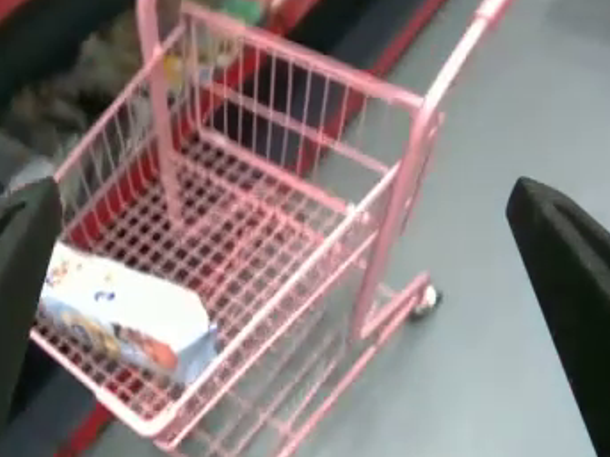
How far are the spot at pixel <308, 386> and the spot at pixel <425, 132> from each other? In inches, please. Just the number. 32.2
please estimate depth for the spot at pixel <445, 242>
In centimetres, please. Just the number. 143.3
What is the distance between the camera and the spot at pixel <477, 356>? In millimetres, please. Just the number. 1299
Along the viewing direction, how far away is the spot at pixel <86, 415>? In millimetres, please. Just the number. 1191
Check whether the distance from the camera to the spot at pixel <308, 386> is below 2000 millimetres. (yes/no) Yes
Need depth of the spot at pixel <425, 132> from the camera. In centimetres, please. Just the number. 60.6
